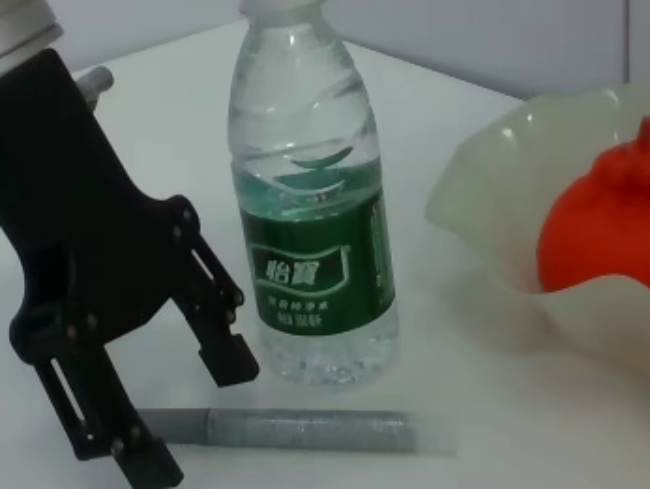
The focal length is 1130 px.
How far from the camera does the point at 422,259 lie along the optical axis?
0.562 meters

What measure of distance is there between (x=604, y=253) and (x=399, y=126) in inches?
10.72

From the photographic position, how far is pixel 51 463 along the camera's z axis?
45.3cm

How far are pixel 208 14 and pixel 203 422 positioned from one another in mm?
581

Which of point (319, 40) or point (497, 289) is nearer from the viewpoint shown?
point (319, 40)

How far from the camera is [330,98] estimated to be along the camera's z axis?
0.423 meters

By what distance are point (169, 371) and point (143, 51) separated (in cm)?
49.6

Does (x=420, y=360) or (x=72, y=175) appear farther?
(x=420, y=360)

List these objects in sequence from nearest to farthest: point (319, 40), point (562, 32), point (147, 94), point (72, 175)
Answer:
point (72, 175) → point (319, 40) → point (562, 32) → point (147, 94)

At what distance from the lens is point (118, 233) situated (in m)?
0.374

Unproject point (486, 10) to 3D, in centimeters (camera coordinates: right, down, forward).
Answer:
(10.3, -15.1, 73.7)

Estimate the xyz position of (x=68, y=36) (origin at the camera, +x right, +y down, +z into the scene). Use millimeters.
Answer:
(-207, -168, 906)

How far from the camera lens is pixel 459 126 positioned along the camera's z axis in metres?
0.705

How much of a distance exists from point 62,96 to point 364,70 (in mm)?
481

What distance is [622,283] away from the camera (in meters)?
0.407

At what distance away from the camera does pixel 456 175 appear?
51.6 centimetres

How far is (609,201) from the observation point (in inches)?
18.58

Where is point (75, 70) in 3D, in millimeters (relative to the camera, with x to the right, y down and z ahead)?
(-204, -143, 918)

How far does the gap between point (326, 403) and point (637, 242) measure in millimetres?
140

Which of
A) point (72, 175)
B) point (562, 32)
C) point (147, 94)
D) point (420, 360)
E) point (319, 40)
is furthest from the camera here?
point (147, 94)

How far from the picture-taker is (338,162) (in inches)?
16.92

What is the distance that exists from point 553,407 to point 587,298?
5.1 centimetres

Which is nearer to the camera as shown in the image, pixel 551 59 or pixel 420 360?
pixel 420 360
